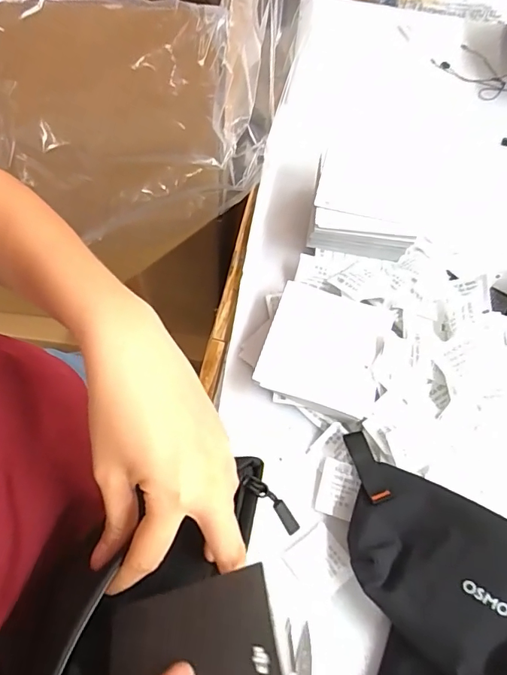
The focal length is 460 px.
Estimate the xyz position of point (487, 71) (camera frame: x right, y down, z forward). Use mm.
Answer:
(303, -355, 639)

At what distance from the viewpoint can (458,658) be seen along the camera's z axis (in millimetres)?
302

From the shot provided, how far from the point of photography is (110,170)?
433 millimetres

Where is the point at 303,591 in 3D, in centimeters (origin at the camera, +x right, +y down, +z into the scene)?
(3.4, 18.6, 34.6)

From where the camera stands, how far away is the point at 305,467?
385 millimetres

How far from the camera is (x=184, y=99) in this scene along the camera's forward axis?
37.5 centimetres

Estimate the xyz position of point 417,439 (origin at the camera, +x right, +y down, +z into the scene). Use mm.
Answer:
(127, 80, 384)

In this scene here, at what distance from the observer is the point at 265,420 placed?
1.312 ft

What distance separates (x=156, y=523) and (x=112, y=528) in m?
0.041

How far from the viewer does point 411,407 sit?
388mm

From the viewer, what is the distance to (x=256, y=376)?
378 millimetres

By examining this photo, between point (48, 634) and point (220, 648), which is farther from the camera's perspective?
point (48, 634)

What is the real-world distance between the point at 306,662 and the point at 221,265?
44.1 cm

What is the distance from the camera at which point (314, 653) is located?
1.082 feet

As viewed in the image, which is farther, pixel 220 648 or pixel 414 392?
pixel 414 392

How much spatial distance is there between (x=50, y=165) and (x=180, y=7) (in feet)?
0.619

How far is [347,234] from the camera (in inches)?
17.02

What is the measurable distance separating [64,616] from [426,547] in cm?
24.4

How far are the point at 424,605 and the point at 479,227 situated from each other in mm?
471

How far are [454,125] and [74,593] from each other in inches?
26.75

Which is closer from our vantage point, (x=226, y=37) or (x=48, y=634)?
(x=48, y=634)

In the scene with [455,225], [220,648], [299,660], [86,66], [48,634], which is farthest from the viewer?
[455,225]

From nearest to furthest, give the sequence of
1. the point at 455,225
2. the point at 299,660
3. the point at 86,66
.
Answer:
1. the point at 299,660
2. the point at 86,66
3. the point at 455,225
